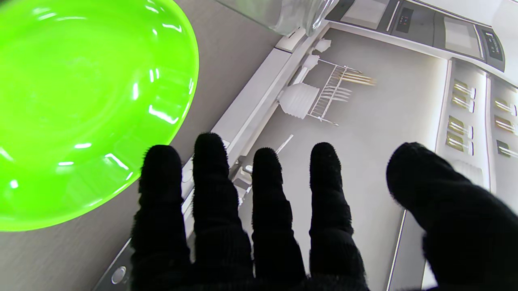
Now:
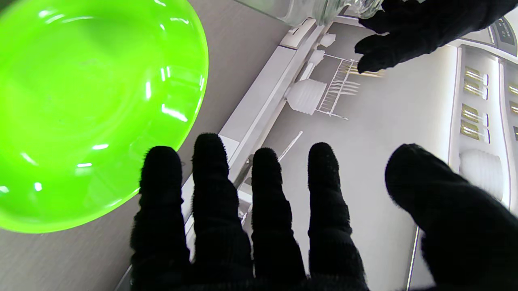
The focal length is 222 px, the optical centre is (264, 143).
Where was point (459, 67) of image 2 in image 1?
[449, 80]
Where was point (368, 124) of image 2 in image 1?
[358, 131]
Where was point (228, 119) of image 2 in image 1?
[218, 120]
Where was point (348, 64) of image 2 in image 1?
[342, 70]
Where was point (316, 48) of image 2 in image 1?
[311, 53]
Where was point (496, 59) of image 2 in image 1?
[484, 73]
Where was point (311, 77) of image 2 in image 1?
[304, 82]
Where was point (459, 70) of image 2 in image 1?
[448, 82]
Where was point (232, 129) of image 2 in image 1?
[222, 131]
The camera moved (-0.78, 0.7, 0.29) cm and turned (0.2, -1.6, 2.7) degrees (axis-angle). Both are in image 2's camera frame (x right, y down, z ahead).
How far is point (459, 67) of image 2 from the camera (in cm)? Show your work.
Match in image 1: (449, 80)
Lens distortion: small
Corrected for the turn = (449, 80) rotated by (-0.2, 1.6, -2.7) degrees = (456, 70)
Disparity in x = 456 - 459 = -3 px, too small to triangulate
Depth by eye ≈ 57.6 cm
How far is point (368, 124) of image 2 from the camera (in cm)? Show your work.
Match in image 1: (358, 131)
Lens distortion: small
Corrected for the turn = (358, 131) rotated by (-0.2, 1.6, -2.7) degrees = (365, 127)
Disparity in x = 365 - 368 = -3 px, too small to triangulate
Depth by eye ≈ 50.0 cm
